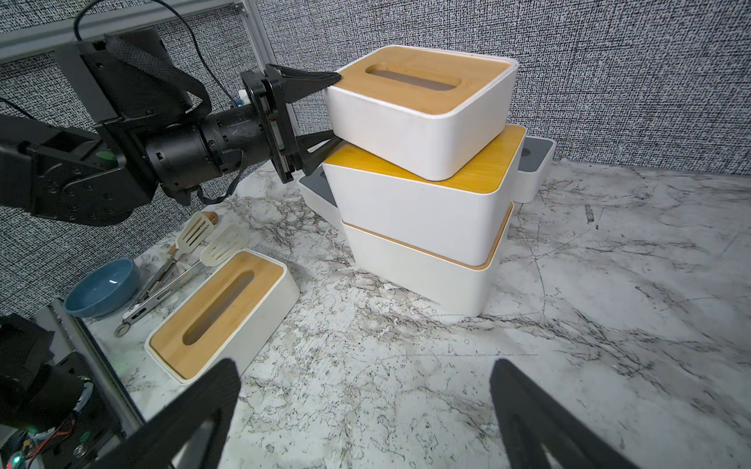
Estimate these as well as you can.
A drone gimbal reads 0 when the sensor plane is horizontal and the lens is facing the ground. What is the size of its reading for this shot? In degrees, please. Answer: 48
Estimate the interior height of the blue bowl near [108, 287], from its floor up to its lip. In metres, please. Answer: 0.027
